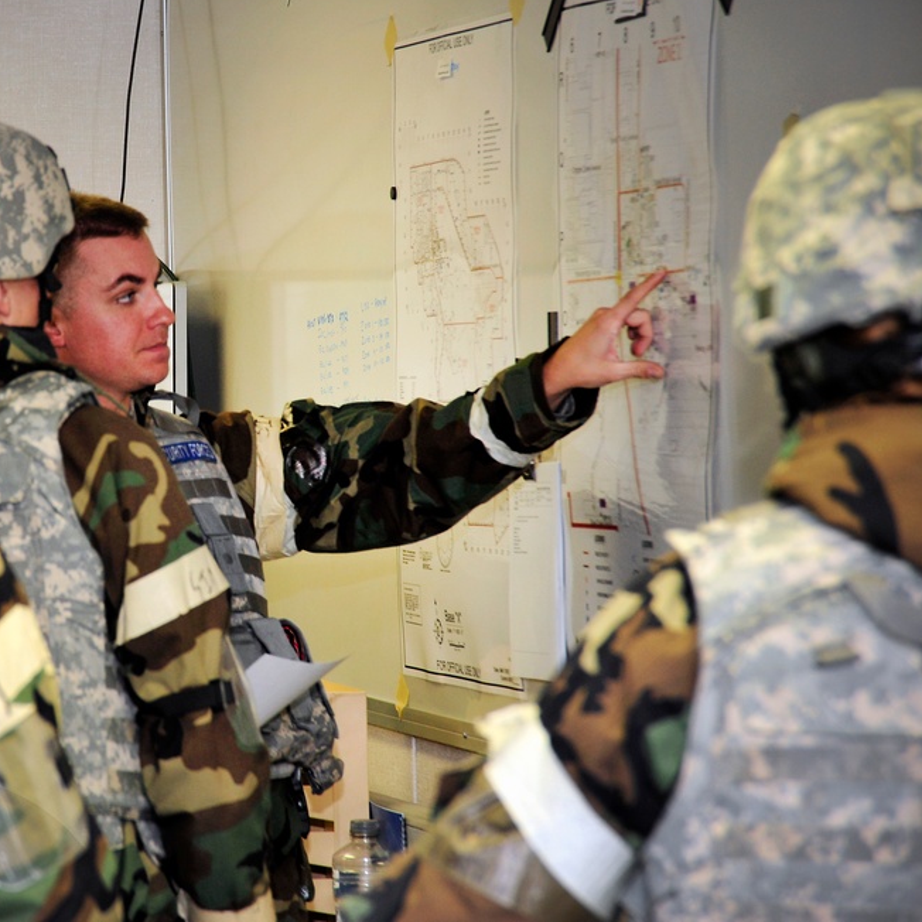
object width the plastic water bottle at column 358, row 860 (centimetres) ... 7
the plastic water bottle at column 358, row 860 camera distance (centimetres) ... 275
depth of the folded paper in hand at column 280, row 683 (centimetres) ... 241
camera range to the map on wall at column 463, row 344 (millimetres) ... 2843
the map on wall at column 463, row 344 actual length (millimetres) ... 924
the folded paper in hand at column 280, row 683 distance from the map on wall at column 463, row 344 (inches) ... 26
